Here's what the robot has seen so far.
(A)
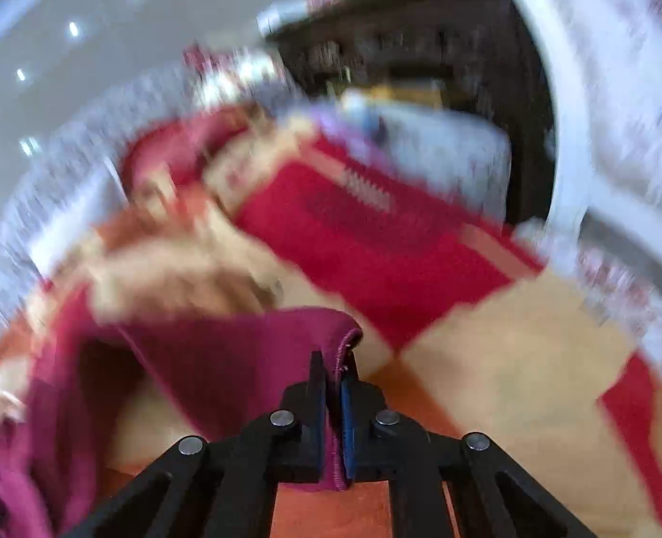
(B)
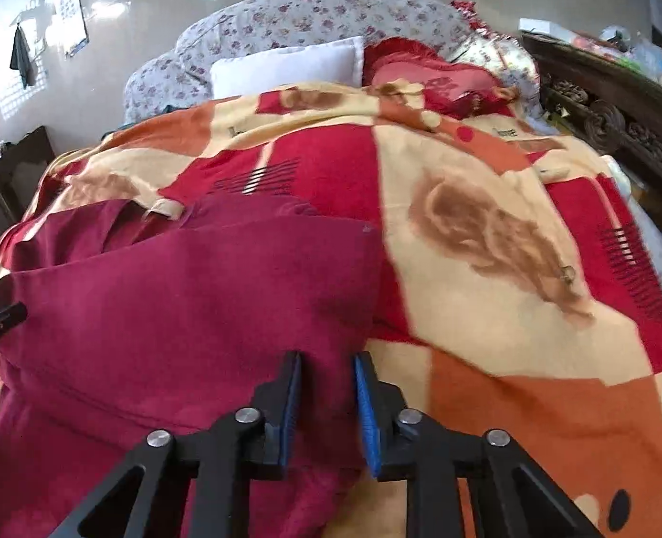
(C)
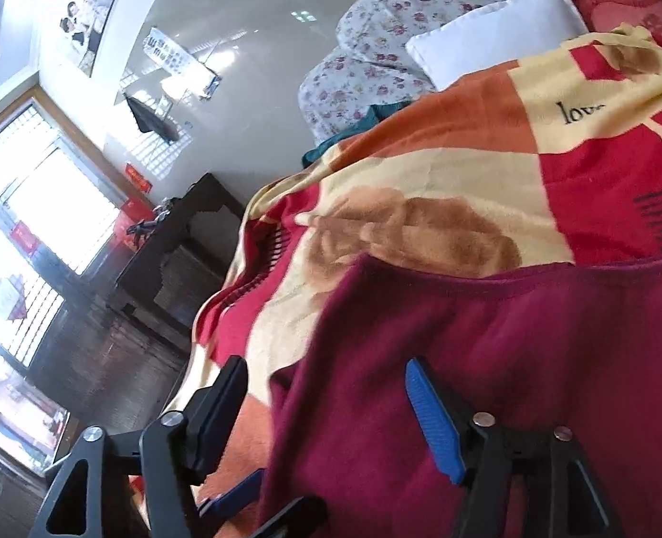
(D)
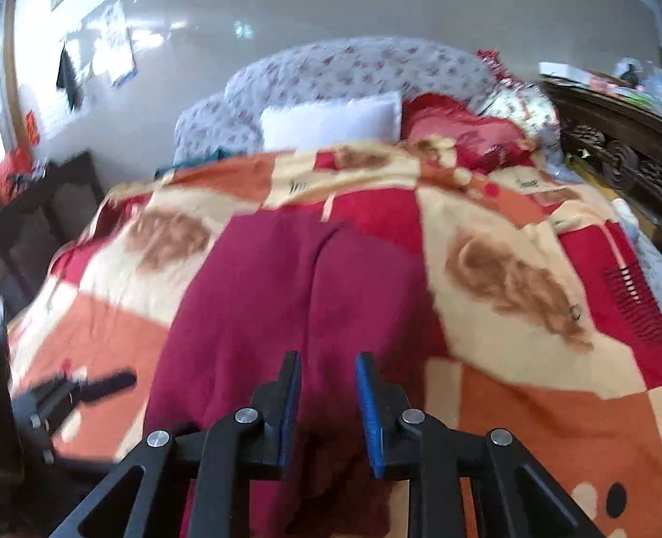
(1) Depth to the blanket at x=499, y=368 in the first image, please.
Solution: Roughly 128 mm from the viewpoint.
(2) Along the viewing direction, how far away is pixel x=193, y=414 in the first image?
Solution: Close to 128 mm.
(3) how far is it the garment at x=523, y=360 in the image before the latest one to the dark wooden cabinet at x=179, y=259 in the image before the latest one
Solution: It comes to 2415 mm.
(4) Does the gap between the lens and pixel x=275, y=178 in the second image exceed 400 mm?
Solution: No
